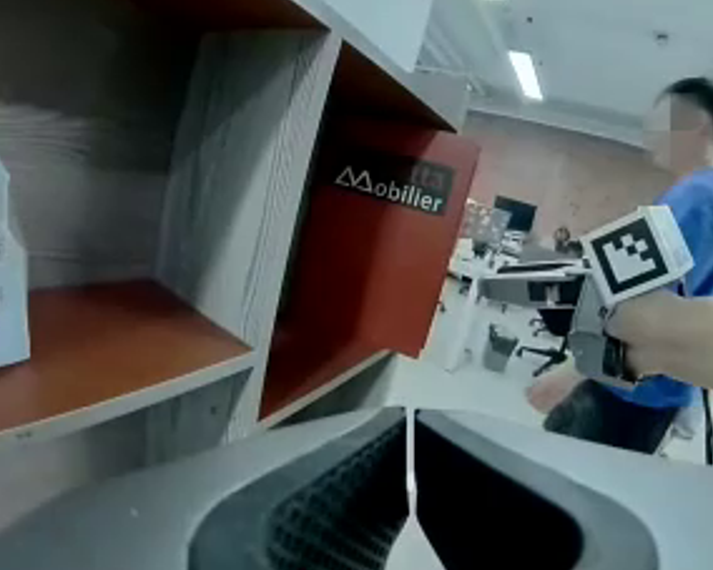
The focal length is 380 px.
Could you estimate how far the spot at (676, 11) is from the camera?
Answer:
Approximately 161.0 centimeters
Could you estimate how far the spot at (297, 443) is from the camera?
Answer:
Approximately 9.4 centimeters
Could you estimate how far the spot at (126, 375) is from the camera?
Answer:
Approximately 19.1 centimeters
Could you estimate how far the spot at (541, 177) is from the camera?
Answer:
Approximately 410.5 centimeters
Could you estimate how far the spot at (603, 13) is from the camera?
Answer:
Approximately 202.4 centimeters
